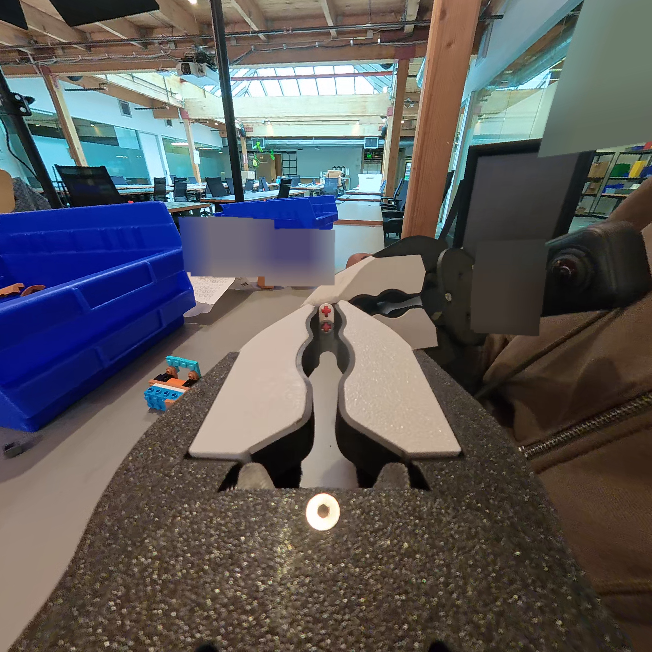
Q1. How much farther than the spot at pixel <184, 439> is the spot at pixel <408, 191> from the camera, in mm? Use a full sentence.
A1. Relative to the camera, the spot at pixel <408, 191> is deeper than the spot at pixel <184, 439> by 1518 mm.

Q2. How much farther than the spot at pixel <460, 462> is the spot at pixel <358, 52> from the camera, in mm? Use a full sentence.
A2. Relative to the camera, the spot at pixel <358, 52> is deeper than the spot at pixel <460, 462> by 4782 mm.

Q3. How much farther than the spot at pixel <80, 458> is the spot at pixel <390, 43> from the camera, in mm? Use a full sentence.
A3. Relative to the camera, the spot at pixel <390, 43> is deeper than the spot at pixel <80, 458> by 4447 mm.

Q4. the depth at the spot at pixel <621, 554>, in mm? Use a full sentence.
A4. The spot at pixel <621, 554> lies at roughly 117 mm from the camera.

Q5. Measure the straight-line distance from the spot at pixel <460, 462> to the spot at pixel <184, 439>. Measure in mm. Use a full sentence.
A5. distance from the spot at pixel <460, 462> to the spot at pixel <184, 439> is roughly 65 mm

